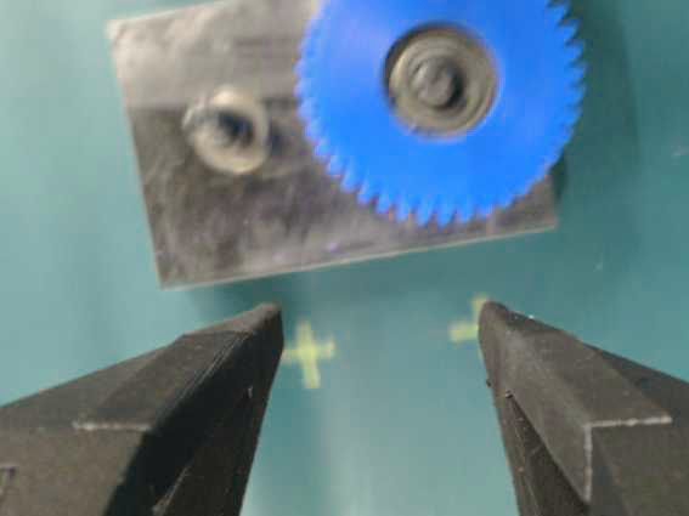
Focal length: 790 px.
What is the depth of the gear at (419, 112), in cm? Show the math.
True size ≈ 8.0 cm
Edges: (301, 112), (577, 112)
Apparent size = 577 − 301 = 276 px
Depth = focal length × true size / apparent size = 790 × 8.0 / 276 = 22.9 cm
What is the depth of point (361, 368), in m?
0.31
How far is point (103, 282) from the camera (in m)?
0.32
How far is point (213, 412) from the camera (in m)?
0.11
